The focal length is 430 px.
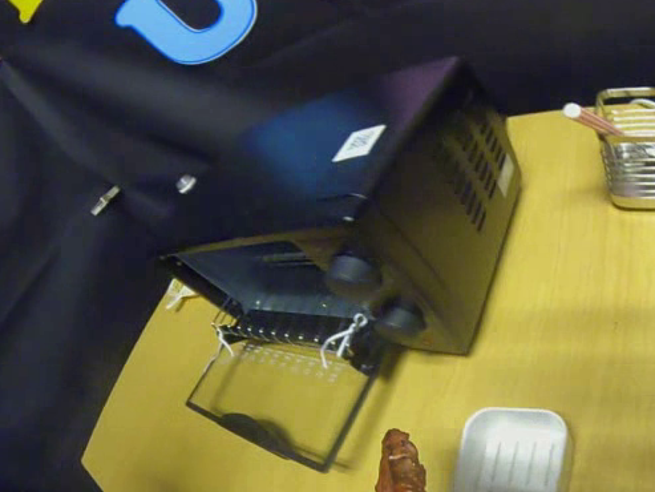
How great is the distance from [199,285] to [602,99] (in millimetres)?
520

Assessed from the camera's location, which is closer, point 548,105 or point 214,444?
point 214,444

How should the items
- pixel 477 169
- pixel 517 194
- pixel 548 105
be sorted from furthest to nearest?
pixel 548 105 > pixel 517 194 > pixel 477 169

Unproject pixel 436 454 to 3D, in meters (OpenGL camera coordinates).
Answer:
(0.080, -0.183, -0.292)

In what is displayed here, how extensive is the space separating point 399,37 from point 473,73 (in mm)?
351

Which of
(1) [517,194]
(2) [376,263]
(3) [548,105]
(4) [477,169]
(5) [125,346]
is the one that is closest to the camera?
(2) [376,263]

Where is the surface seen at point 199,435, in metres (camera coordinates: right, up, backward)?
(-0.176, -0.266, -0.496)

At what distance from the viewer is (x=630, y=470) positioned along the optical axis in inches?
7.60

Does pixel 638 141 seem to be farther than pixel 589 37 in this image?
No

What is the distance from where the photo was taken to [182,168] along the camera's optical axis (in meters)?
1.08

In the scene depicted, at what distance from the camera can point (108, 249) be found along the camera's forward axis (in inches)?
47.14

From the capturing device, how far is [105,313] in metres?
1.17

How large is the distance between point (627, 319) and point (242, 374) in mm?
445

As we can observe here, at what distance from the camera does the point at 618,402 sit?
23.5cm

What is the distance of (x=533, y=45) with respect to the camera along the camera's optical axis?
0.55 m

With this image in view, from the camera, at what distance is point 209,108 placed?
3.018 feet

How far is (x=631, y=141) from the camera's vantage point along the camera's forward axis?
31.1 cm

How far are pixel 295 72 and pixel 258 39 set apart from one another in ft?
0.37

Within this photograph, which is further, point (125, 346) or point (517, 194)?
point (125, 346)

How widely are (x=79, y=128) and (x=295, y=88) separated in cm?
68.8

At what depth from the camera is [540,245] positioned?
0.39m

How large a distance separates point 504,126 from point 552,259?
0.533 feet

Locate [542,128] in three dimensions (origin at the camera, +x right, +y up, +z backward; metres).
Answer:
(0.281, 0.200, -0.529)
